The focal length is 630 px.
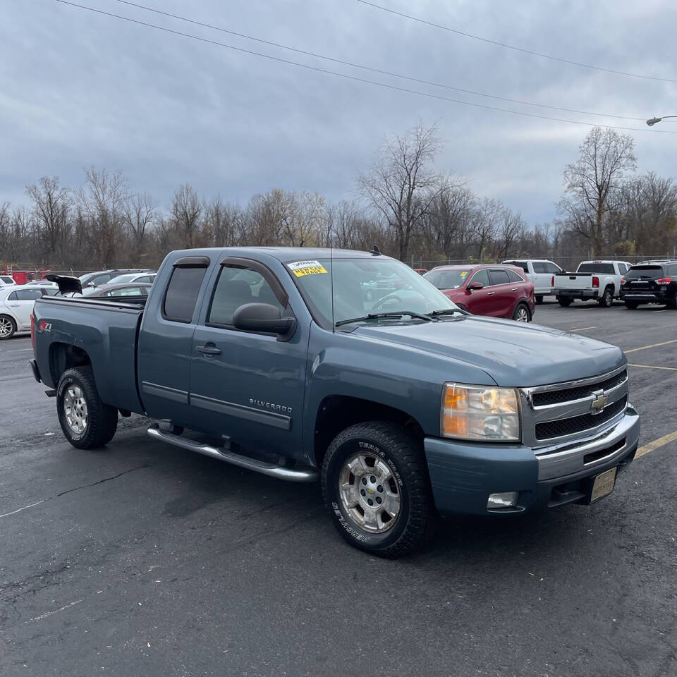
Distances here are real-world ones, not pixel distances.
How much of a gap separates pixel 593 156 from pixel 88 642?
217ft

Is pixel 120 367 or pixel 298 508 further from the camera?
pixel 120 367

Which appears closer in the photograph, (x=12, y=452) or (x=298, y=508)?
(x=298, y=508)

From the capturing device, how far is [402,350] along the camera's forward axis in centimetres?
366

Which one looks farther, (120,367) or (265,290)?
(120,367)

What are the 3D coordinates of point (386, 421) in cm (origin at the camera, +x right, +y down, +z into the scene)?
(29, 51, 385)

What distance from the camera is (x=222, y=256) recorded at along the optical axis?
496 cm

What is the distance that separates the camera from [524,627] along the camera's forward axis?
3053 mm

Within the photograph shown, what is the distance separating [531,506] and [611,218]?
68.4 meters

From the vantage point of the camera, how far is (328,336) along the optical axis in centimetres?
401

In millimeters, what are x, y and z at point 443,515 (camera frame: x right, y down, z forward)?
(596, 999, 3559)

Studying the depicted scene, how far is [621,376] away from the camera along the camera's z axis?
4180mm

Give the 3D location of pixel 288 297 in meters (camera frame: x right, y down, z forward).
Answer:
(-0.35, -0.28, 4.34)

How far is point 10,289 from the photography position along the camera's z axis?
17.6m

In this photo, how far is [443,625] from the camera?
10.1 ft

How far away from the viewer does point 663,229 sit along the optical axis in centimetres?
6538

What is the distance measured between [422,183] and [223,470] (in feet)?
134

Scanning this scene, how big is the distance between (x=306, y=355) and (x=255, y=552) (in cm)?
126

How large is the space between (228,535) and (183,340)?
157cm

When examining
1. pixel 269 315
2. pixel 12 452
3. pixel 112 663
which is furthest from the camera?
pixel 12 452

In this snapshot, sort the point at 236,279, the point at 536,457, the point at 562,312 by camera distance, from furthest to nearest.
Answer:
the point at 562,312 → the point at 236,279 → the point at 536,457

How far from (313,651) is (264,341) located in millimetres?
2043

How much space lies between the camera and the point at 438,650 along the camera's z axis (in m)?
2.88
